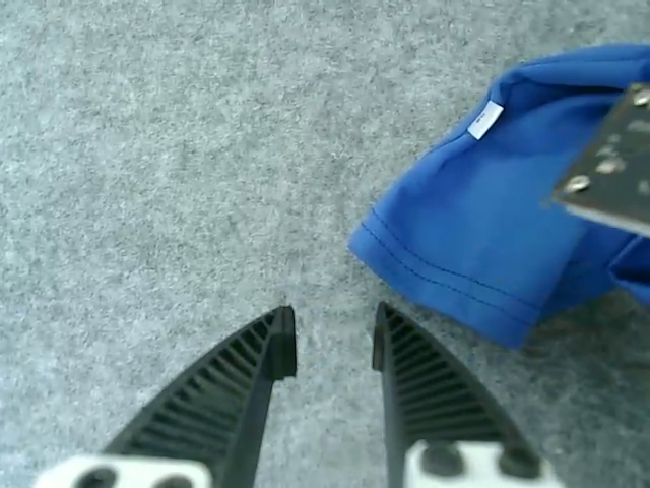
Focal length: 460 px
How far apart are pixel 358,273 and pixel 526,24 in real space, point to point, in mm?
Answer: 122 millimetres.
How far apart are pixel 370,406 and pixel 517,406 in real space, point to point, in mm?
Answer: 53 millimetres.
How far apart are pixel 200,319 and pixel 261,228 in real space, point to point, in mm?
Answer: 46 millimetres.
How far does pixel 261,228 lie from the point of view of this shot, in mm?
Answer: 195 millimetres.
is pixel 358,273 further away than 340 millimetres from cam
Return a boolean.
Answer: False
